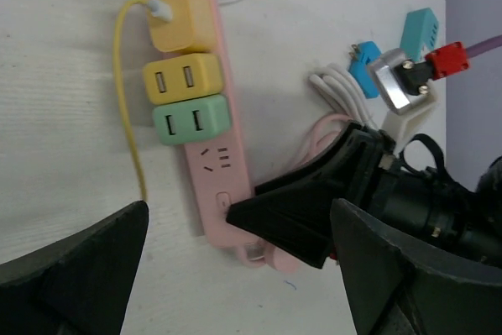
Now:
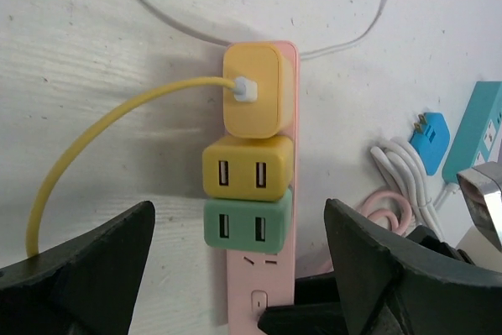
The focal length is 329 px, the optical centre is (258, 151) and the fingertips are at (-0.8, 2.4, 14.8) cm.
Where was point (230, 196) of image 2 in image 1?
[170, 100]
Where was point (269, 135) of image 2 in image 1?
[188, 45]
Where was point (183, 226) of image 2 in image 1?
[149, 150]
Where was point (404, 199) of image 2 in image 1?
[349, 118]
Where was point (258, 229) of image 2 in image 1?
[196, 121]
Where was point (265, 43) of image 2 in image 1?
out of view
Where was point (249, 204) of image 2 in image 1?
[185, 103]
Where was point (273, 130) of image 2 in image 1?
[190, 39]
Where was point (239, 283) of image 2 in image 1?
[204, 189]
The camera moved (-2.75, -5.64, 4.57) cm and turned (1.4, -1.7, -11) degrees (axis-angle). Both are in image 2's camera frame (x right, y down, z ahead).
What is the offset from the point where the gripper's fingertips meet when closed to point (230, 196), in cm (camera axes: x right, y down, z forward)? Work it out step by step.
Same point in image 1: (170, 100)
Lens distortion: small
With the camera's turn undone = (170, 100) rotated by (-1.4, 1.7, 11) degrees = (191, 94)
Parallax in y = 94 - 196 = -102 px
Pixels from centre = 94 - 151 = -57 px
Depth = (focal length × move down - pixels from centre × move ahead) / parallax = (329 × (-5.64) - (-57) × 4.57) / (-102) = (-1855.56 - (-260.49)) / (-102) = -1595.07 / (-102) = 15.6 cm
Right of the camera = (x - centre x) × depth / focal length = (230 - 258) × 15.6 / 329 = -1.3 cm
Down from the camera = (y - centre y) × depth / focal length = (196 - 151) × 15.6 / 329 = 2.1 cm
Offset = (right, down, depth) - fingertips = (-1.3, 2.1, 15.6) - (-0.8, 2.4, 14.8) = (-0.5, -0.3, 0.8) cm
If I closed now, would that point be between the fingertips? maybe
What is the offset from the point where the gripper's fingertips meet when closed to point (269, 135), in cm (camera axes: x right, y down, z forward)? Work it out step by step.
Same point in image 1: (188, 45)
Lens distortion: small
With the camera's turn undone = (188, 45) rotated by (-1.4, 1.7, 11) degrees = (219, 44)
Parallax in y = 44 - 135 = -91 px
Pixels from centre = 44 - 151 = -107 px
Depth = (focal length × move down - pixels from centre × move ahead) / parallax = (329 × (-5.64) - (-107) × 4.57) / (-91) = (-1855.56 - (-488.99)) / (-91) = -1366.57 / (-91) = 15.0 cm
Right of the camera = (x - centre x) × depth / focal length = (269 - 258) × 15.0 / 329 = 0.5 cm
Down from the camera = (y - centre y) × depth / focal length = (135 - 151) × 15.0 / 329 = -0.7 cm
Offset = (right, down, depth) - fingertips = (0.5, -0.7, 15.0) - (-0.8, 2.4, 14.8) = (1.3, -3.1, 0.2) cm
If I closed now, would that point be between the fingertips? no
